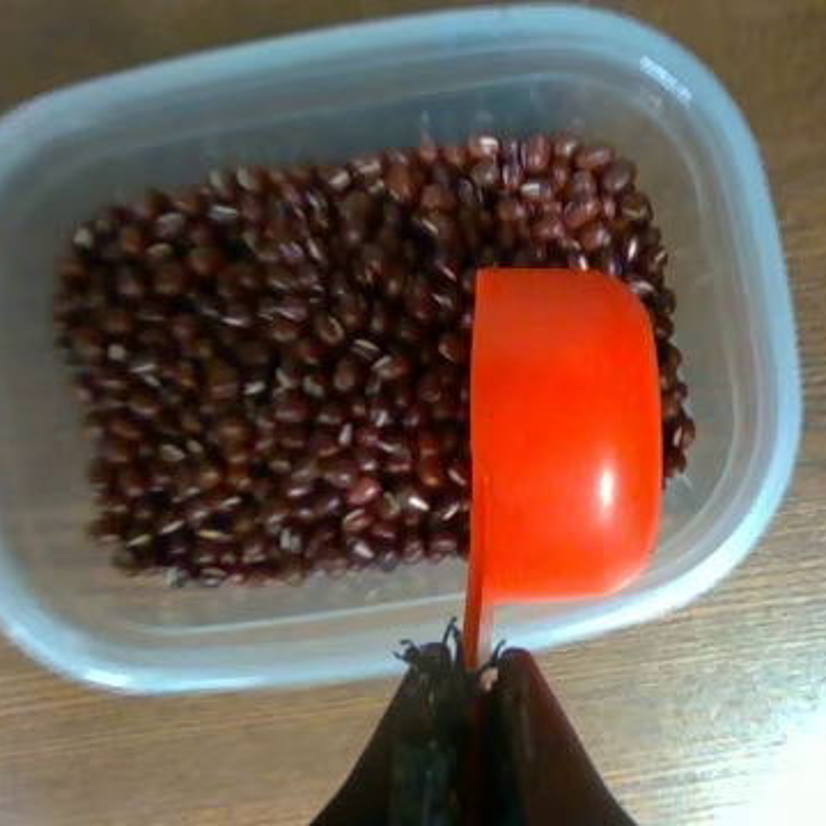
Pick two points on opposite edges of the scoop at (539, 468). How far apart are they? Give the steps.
Real size ≈ 2.8 cm
Edges: (473, 466), (661, 472)
Size in the image = √((661 - 473)² + (472 - 466)²) = 188 px
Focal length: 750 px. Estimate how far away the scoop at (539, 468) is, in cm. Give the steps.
Depth = focal length · real size / size in the image = 750 · 2.8 / 188 = 11.2 cm
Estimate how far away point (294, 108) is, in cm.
14.6
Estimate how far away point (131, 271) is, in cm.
16.0
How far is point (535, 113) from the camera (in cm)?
15.4
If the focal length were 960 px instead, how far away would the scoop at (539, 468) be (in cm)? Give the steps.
Depth = focal length · real size / size in the image = 960 · 2.8 / 188 = 14.3 cm
